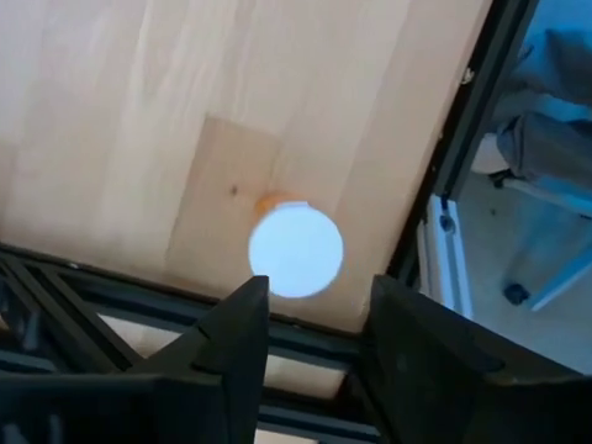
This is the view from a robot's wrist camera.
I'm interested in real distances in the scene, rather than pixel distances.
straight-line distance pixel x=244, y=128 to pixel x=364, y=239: 10.7cm.
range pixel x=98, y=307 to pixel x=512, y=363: 22.8cm.
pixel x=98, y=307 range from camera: 23.1cm.
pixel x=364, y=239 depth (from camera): 27.0cm.
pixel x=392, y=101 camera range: 25.3cm.
